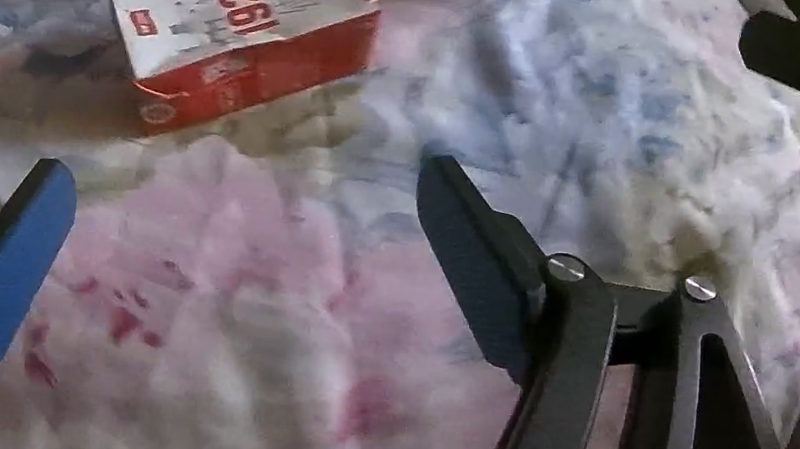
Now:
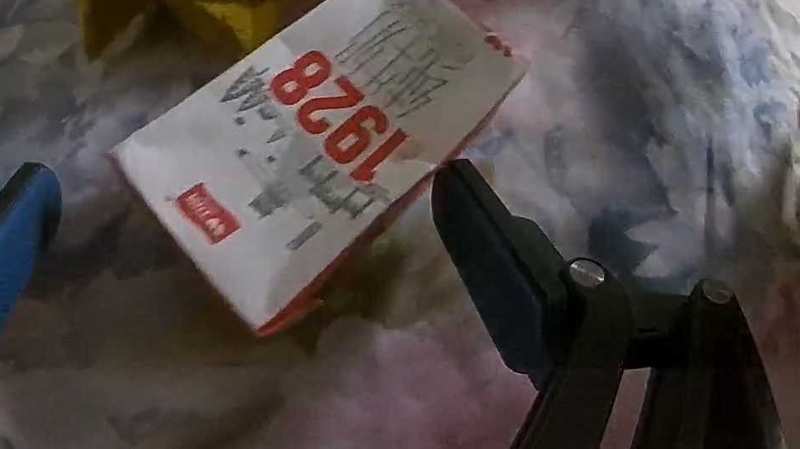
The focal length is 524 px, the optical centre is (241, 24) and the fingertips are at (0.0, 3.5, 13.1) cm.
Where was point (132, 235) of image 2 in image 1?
[107, 59]
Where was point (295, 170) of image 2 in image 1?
[203, 20]
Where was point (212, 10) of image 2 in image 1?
out of view
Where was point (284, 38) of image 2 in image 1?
out of view
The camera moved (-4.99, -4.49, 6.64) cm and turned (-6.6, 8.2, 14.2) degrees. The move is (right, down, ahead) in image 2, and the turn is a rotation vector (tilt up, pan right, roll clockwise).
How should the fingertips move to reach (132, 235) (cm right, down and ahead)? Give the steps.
Same point in image 1: (107, 59)
Lens distortion: large, but it has little effect on this depth
Without the rotation = (107, 59) rotated by (6.6, -8.2, -14.2) degrees = (31, 42)
Disparity in y = 42 − 235 = -193 px
Pixels from centre = 42 − 24 = 18 px
Depth = (focal length × move down − pixels from centre × move ahead) / disparity = (524 × (-4.49) − 18 × 6.64) / (-193) = (-2352.76 − 119.52) / (-193) = -2472.28 / (-193) = 12.8 cm
Right of the camera ≈ -2.9 cm
Down from the camera ≈ 5.6 cm
Offset = (right, down, depth) − fingertips = (-2.9, 5.6, 12.8) − (0.0, 3.5, 13.1) = (-2.9, 2.1, -0.3) cm
Is that point where the fingertips would close? no
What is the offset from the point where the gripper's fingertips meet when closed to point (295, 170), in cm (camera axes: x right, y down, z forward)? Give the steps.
Same point in image 1: (203, 20)
Lens distortion: small
Without the rotation = (203, 20) rotated by (6.6, -8.2, -14.2) degrees = (119, -22)
Disparity in y = -22 − 170 = -192 px
Pixels from centre = -22 − 24 = -46 px
Depth = (focal length × move down − pixels from centre × move ahead) / disparity = (524 × (-4.49) − (-46) × 6.64) / (-192) = (-2352.76 − (-305.44)) / (-192) = -2047.32 / (-192) = 10.7 cm
Right of the camera = (x − centre x) × depth / focal length = (295 − 241) × 10.7 / 524 = 1.1 cm
Down from the camera = (y − centre y) × depth / focal length = (170 − 24) × 10.7 / 524 = 3.0 cm
Offset = (right, down, depth) − fingertips = (1.1, 3.0, 10.7) − (0.0, 3.5, 13.1) = (1.1, -0.5, -2.4) cm
Is that point where the fingertips would close? maybe
